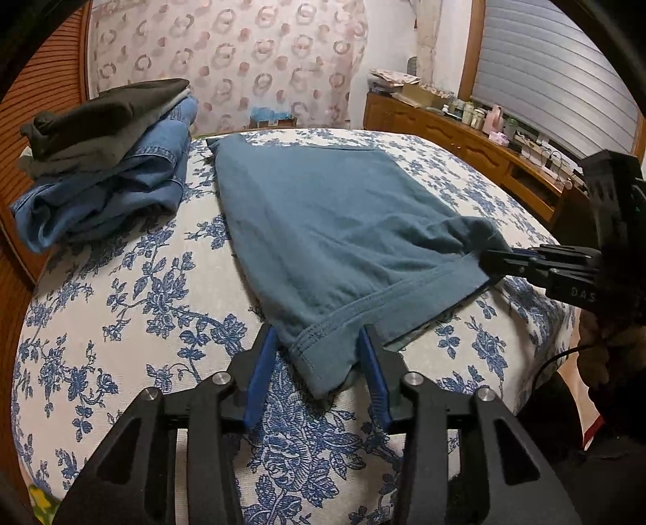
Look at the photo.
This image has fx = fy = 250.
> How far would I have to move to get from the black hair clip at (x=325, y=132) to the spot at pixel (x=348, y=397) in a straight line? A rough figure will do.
Black hair clip not found.
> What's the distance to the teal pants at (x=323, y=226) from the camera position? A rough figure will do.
~180 mm.
